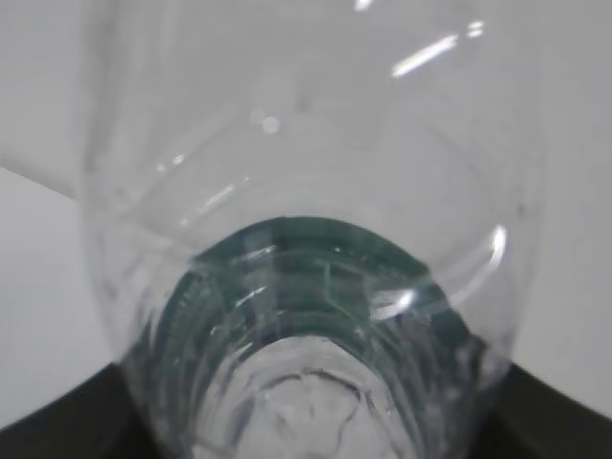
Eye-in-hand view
Camera-to-point (11, 303) range? In mm, please. 395 millimetres
How far is point (557, 285) from me, looking through this camera? In mm, please. 474 millimetres
What's the range from the camera to point (576, 233)? In mm, please. 448 millimetres
Looking at this photo, what's the depth of point (576, 436)? In mm, please. 62 millimetres
